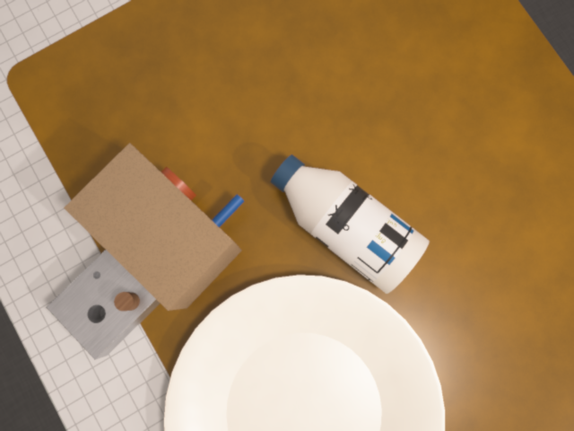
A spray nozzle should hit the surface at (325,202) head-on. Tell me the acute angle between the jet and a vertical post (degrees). ~10 degrees
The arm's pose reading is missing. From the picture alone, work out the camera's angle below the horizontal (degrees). ~81 degrees
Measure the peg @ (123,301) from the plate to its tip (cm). ~2 cm
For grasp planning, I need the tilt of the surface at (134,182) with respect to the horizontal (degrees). ~0 degrees
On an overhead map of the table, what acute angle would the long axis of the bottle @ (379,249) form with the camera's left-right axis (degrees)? ~39 degrees
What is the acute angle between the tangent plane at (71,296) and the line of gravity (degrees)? ~90 degrees
